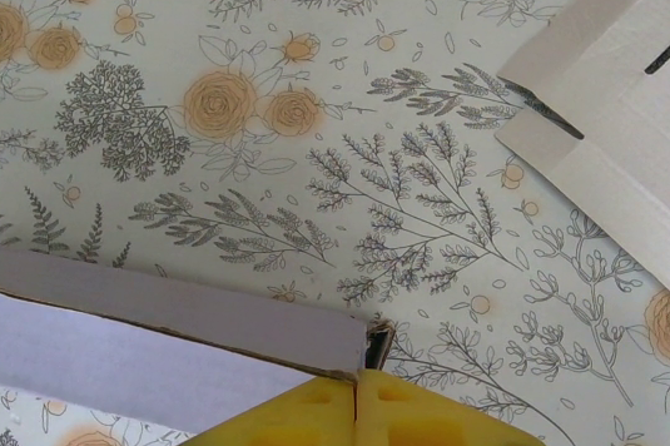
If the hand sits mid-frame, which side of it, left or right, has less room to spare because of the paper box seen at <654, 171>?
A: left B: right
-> B: right
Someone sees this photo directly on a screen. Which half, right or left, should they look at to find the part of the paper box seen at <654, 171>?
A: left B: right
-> B: right
